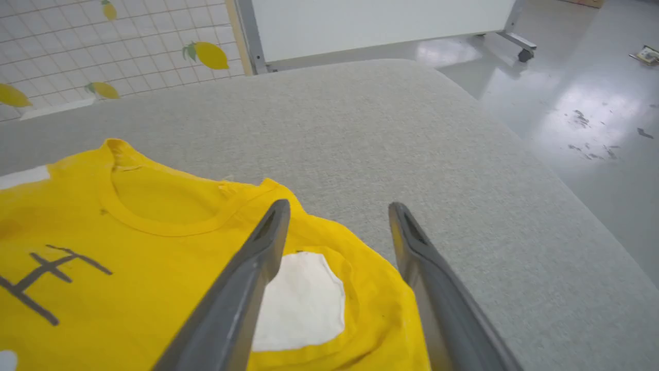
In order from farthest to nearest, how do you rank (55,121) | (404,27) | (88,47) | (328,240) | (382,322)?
(404,27) > (88,47) > (55,121) > (328,240) > (382,322)

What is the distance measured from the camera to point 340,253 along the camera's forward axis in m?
0.194

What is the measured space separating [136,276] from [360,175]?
0.201 m

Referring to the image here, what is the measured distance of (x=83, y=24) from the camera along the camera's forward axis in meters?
0.614

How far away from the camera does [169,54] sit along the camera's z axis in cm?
72.6

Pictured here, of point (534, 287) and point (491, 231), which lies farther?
point (491, 231)

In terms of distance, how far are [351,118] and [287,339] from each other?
240 mm

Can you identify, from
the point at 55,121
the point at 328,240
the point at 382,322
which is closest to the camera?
the point at 382,322

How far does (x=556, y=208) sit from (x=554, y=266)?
0.204 ft

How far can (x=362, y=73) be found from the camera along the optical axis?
391 millimetres

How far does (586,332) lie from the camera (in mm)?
167

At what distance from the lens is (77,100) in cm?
73.6

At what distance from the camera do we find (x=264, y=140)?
27.8cm

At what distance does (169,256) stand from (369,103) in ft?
0.913

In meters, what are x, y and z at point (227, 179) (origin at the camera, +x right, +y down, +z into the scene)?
(-0.096, -0.005, 0.238)

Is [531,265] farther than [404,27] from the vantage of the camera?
No

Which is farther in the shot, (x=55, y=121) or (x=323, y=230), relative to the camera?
(x=55, y=121)

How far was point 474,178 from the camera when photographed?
0.820 ft

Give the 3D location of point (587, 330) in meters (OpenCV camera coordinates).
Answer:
(0.180, 0.102, 0.167)

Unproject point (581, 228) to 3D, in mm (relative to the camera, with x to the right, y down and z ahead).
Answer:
(223, 38, 217)

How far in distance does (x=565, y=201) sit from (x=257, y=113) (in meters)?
0.340

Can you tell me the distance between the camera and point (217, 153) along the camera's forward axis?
263 mm

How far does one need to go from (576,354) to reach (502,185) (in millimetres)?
142
